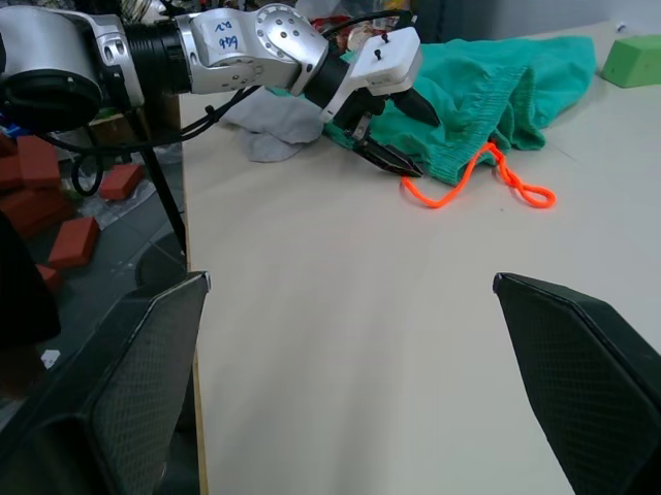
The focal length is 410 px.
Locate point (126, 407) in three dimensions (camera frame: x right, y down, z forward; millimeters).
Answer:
(-31, 25, 60)

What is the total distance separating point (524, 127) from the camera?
1.324 ft

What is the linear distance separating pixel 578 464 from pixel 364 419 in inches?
6.40

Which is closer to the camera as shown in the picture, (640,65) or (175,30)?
(175,30)

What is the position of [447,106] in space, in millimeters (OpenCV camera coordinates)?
(122, -143, 416)

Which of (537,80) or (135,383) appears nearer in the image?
(135,383)

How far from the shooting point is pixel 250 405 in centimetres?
23.3

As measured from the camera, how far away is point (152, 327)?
0.07 metres

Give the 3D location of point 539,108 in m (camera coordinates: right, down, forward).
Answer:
(0.228, -0.148, 0.435)

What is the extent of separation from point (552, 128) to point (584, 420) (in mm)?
463

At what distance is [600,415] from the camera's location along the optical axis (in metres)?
0.06

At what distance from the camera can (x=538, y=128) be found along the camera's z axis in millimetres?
437

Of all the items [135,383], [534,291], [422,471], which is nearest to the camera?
[135,383]

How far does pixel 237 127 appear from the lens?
0.51 meters

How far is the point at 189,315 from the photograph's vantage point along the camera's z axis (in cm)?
9.1

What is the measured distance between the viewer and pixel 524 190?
1.181ft

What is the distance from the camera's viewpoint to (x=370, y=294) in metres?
0.29

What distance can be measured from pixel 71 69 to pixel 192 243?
154 mm

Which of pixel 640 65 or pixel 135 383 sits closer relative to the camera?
pixel 135 383

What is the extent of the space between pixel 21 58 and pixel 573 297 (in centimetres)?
32.3

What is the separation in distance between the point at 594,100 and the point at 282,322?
483mm

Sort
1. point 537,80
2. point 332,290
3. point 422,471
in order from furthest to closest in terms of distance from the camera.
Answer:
point 537,80 > point 332,290 > point 422,471

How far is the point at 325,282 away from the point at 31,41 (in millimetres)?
248
